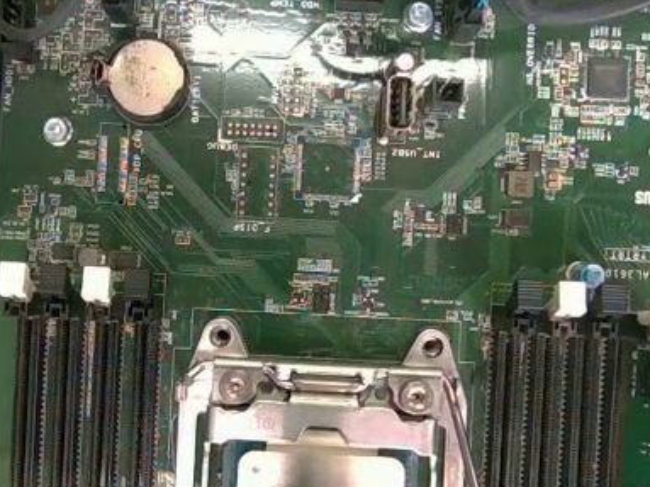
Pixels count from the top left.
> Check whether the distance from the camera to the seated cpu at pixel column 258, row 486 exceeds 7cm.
Yes.
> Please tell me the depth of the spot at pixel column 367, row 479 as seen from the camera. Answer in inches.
6.6in.
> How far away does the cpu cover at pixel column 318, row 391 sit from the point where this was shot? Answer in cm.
17.1cm.
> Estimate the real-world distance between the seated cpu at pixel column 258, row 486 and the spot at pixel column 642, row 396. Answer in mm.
98mm.
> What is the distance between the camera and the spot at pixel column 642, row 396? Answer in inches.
6.7in.
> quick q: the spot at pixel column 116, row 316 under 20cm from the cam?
Yes.
